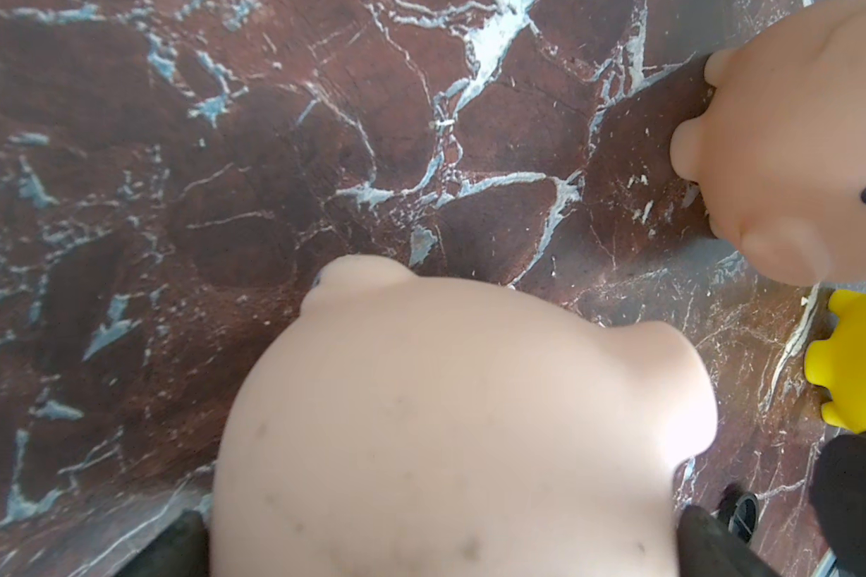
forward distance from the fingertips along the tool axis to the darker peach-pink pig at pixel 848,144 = 11 centimeters.
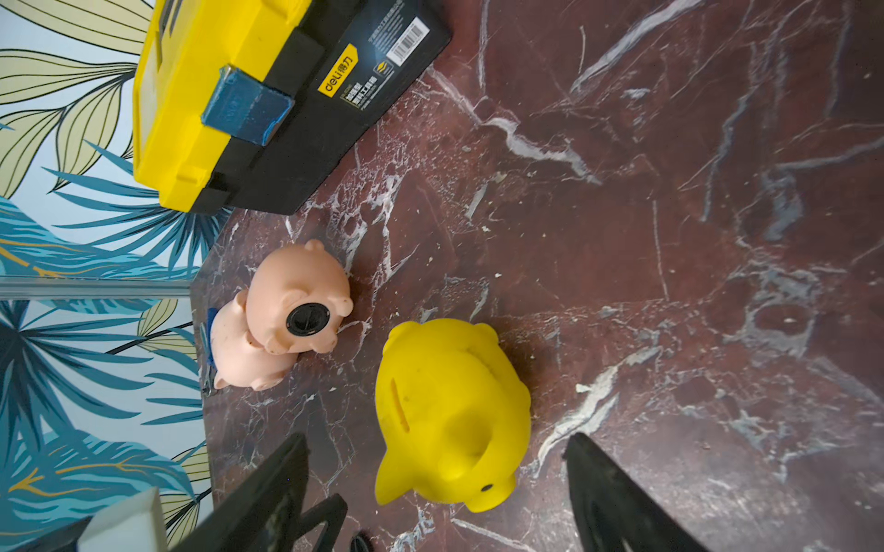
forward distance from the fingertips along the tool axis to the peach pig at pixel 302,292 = 20 centimeters.
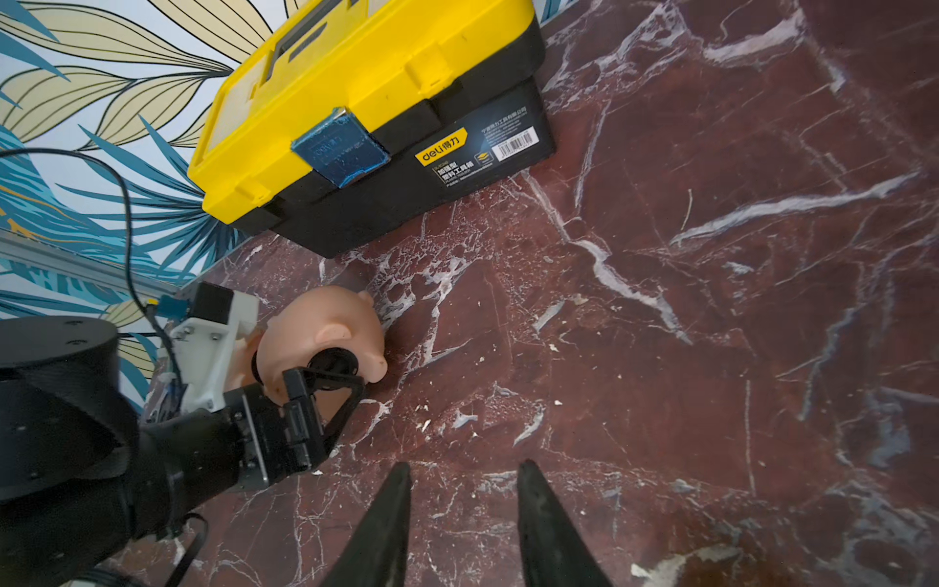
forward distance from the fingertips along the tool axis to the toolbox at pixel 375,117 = 23 centimeters.
